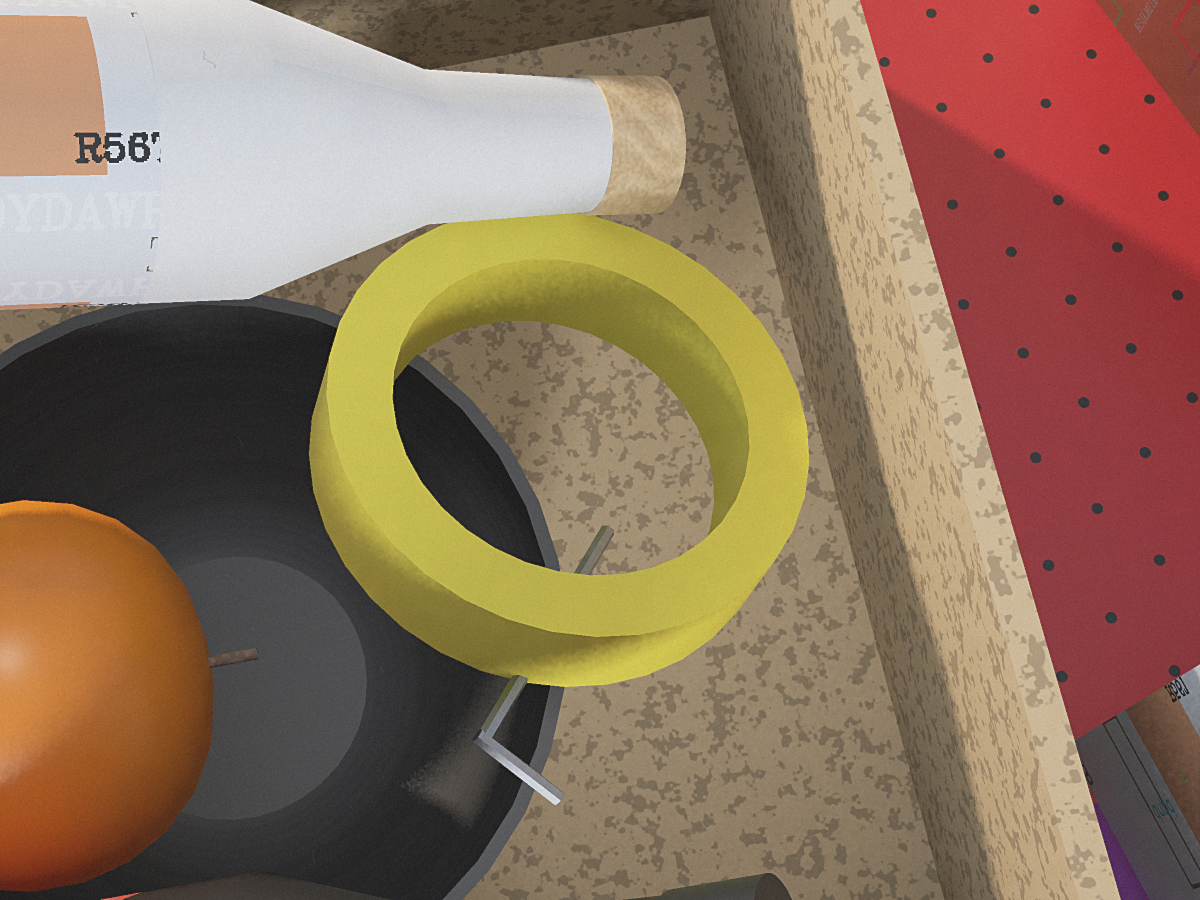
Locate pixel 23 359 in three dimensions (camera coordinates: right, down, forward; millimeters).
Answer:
(-126, -20, 442)

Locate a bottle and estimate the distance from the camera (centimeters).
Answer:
(278, 149), 38.0 centimeters

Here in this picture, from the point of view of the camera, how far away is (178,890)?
35.5 centimetres

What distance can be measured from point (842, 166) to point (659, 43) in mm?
127

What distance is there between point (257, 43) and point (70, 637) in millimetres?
118

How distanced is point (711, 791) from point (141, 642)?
14.6 cm

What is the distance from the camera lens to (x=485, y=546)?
1.299 feet

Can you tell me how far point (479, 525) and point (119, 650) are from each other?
96 millimetres

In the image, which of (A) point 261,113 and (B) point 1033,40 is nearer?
(A) point 261,113

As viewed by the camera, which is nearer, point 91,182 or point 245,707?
point 91,182

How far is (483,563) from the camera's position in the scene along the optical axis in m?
0.394

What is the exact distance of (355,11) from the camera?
49.0 centimetres

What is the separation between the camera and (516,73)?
52.7 centimetres

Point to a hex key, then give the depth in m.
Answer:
(516, 688), 0.406 m

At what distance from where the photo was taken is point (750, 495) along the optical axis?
16.49 inches

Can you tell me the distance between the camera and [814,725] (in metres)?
0.480

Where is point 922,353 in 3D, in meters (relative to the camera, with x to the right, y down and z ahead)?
(0.061, -0.018, 0.384)

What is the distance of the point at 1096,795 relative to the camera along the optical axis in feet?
1.562

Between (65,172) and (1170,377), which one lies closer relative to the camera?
(65,172)
